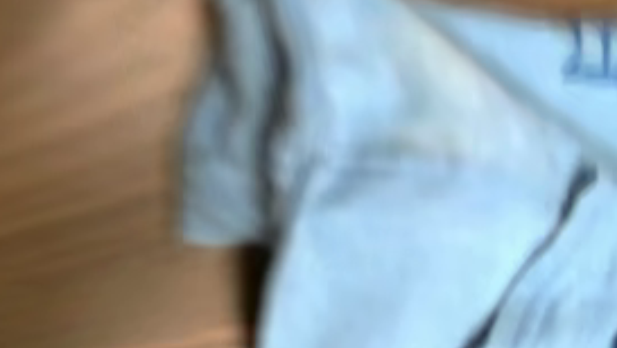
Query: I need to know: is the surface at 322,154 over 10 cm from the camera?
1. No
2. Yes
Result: 2
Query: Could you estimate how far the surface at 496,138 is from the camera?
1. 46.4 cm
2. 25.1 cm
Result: 2
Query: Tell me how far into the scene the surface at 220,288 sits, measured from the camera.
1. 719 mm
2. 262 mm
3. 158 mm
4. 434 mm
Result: 2
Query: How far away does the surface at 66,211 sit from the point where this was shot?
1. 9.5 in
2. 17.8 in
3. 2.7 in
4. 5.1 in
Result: 1
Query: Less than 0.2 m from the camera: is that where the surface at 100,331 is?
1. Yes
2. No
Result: 2
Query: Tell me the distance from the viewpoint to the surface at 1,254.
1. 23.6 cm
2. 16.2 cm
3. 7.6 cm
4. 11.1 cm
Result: 1
